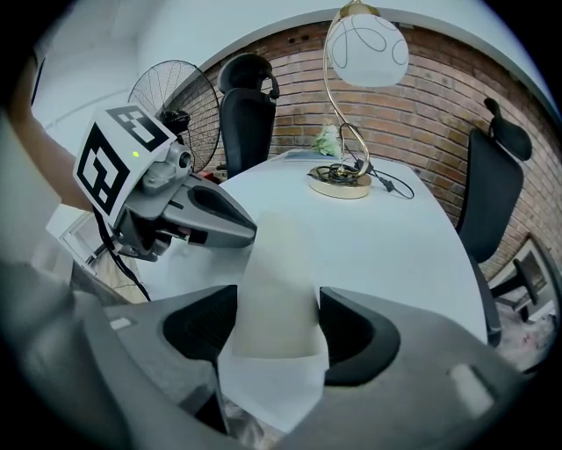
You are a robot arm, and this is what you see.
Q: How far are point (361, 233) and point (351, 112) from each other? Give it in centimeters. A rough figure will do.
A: 66 cm
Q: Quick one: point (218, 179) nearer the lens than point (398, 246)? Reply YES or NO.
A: NO
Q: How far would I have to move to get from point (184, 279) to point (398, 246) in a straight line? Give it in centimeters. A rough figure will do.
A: 30 cm
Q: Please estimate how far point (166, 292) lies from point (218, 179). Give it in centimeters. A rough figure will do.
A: 143 cm
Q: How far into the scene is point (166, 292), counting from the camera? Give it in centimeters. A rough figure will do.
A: 13 cm
